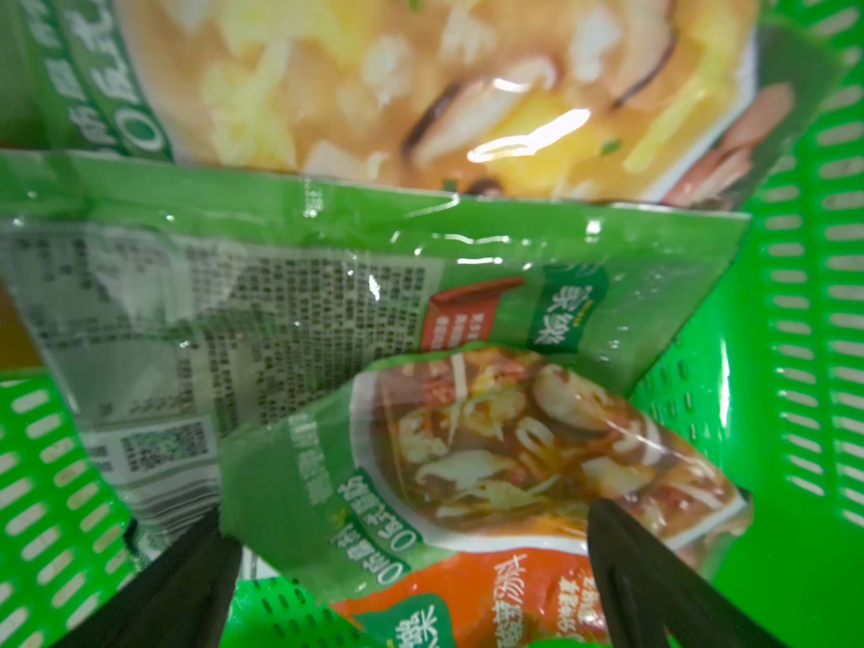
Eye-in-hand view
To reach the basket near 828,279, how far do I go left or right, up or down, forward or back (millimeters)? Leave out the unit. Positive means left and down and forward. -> -117, -50, +33
